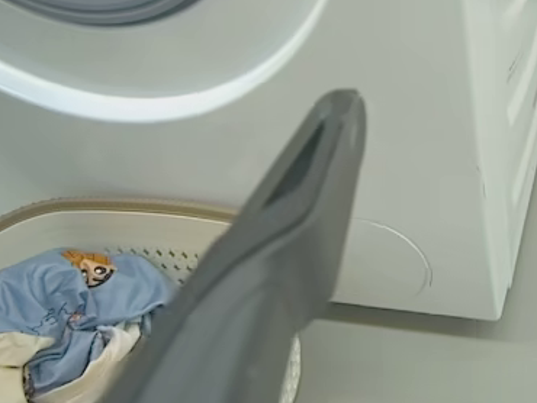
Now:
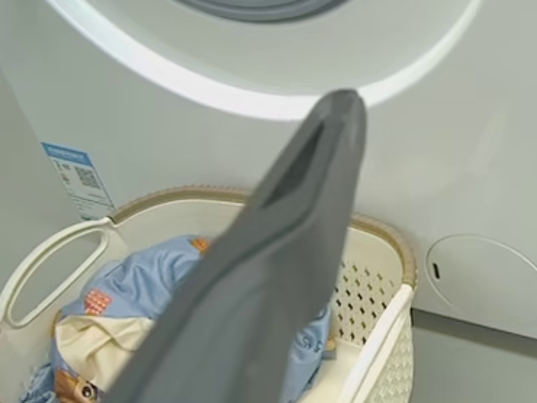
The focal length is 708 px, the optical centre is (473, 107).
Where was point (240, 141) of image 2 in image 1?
[107, 148]
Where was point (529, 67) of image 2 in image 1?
[383, 50]
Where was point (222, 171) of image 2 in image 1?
[91, 181]
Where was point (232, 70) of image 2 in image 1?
[93, 75]
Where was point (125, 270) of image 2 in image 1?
out of view
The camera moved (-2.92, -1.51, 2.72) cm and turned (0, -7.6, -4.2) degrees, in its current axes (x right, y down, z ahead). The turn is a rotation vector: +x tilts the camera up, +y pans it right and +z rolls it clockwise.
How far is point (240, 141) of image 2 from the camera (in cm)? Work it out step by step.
Match in image 1: (107, 148)
Lens distortion: small
Corrected for the turn = (107, 148) rotated by (0, 7.6, 4.2) degrees = (217, 124)
Parallax in x = 217 - 240 = -23 px
Pixels from centre = 217 - 473 = -256 px
Depth = (focal length × move right - pixels from centre × move ahead) / parallax = (708 × (-2.92) - (-256) × 2.72) / (-23) = (-2067.36 - (-696.32)) / (-23) = -1371.04 / (-23) = 59.6 cm
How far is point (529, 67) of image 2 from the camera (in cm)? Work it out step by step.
Match in image 1: (383, 50)
Lens distortion: small
Corrected for the turn = (383, 50) rotated by (0, 7.6, 4.2) degrees = (482, 47)
Parallax in x = 482 - 529 = -47 px
Pixels from centre = 482 - 473 = 9 px
Depth = (focal length × move right - pixels from centre × move ahead) / parallax = (708 × (-2.92) - 9 × 2.72) / (-47) = (-2067.36 - 24.48) / (-47) = -2091.84 / (-47) = 44.5 cm
